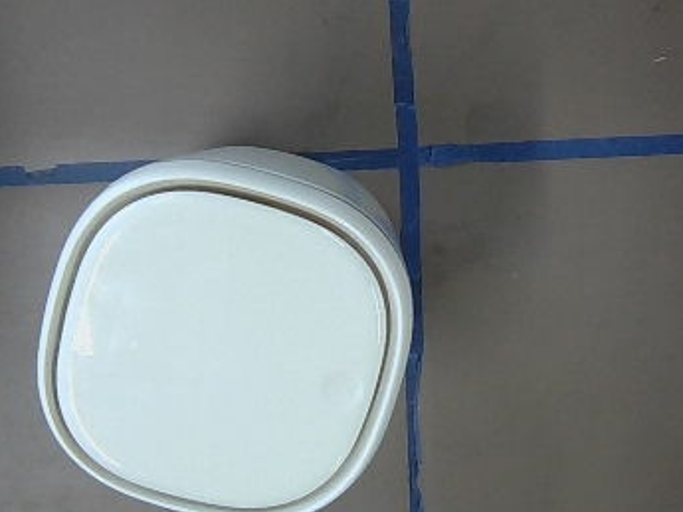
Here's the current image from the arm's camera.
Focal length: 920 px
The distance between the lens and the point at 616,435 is 0.477 metres.
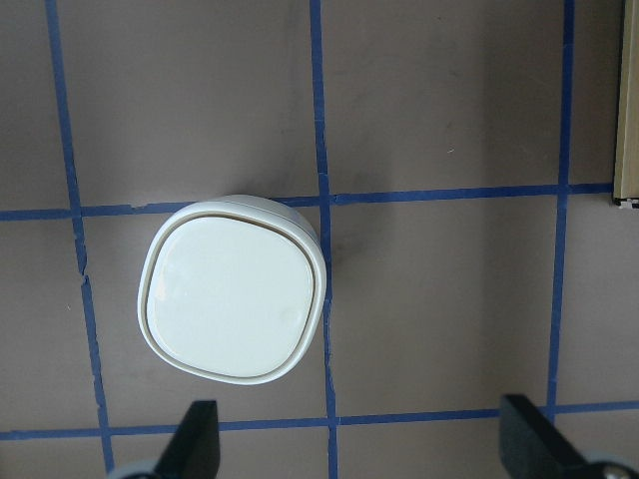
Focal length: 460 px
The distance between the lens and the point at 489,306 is 0.479 metres.
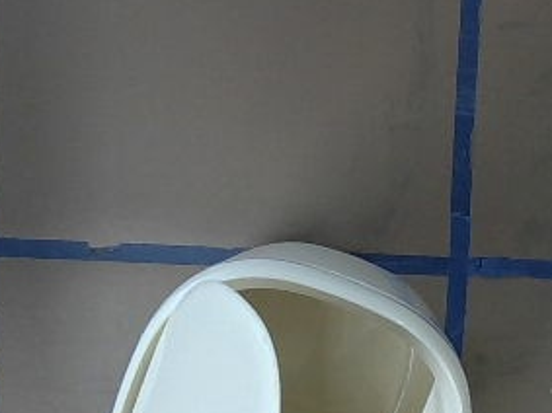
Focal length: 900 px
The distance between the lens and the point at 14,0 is 0.467 metres.
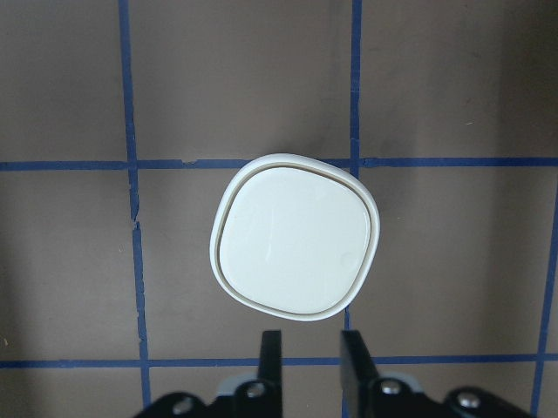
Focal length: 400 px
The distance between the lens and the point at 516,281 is 0.475 metres.
